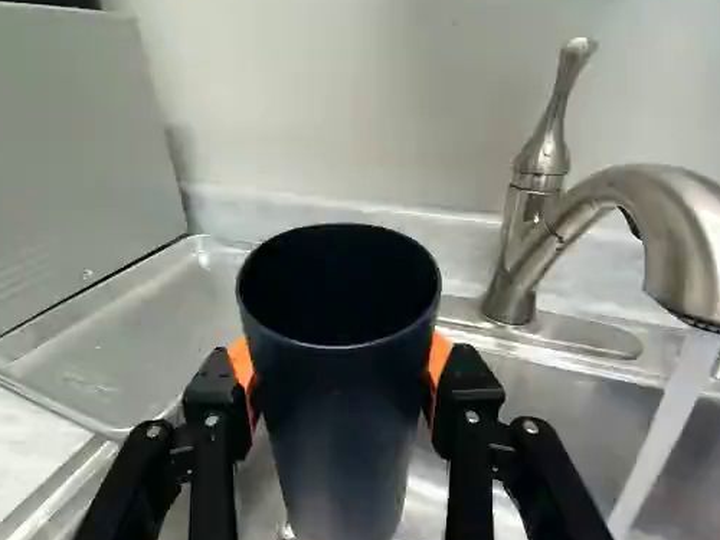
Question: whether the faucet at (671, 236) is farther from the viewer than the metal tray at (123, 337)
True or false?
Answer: false

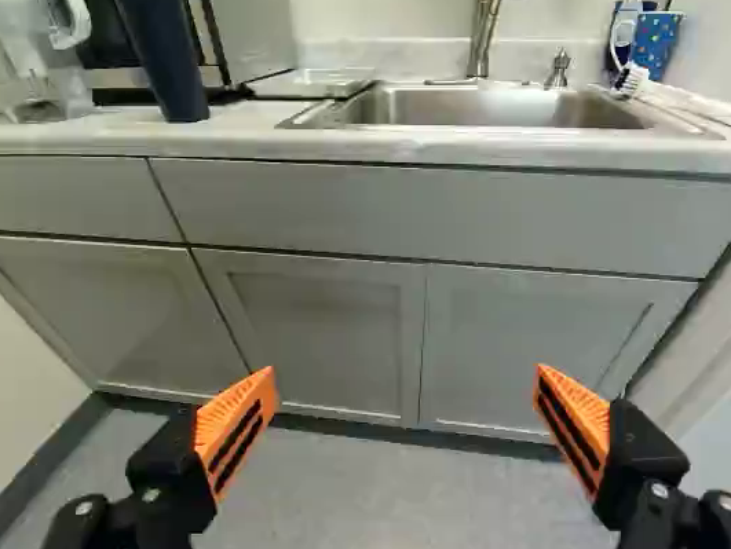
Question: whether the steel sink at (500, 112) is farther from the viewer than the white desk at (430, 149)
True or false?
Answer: true

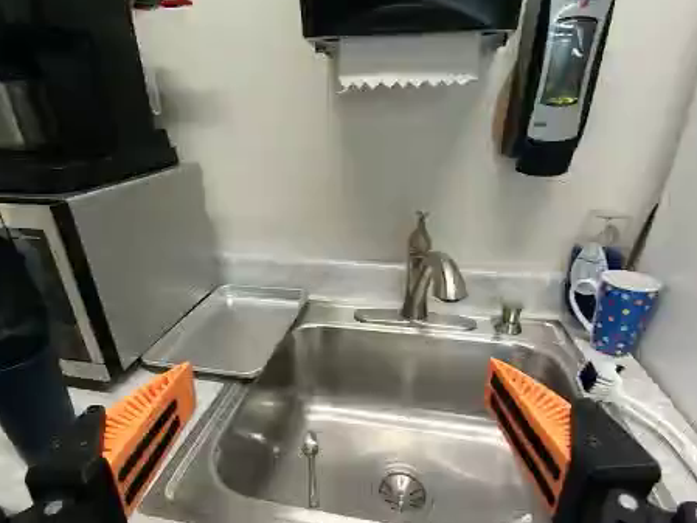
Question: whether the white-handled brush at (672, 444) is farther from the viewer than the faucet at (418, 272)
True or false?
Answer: false

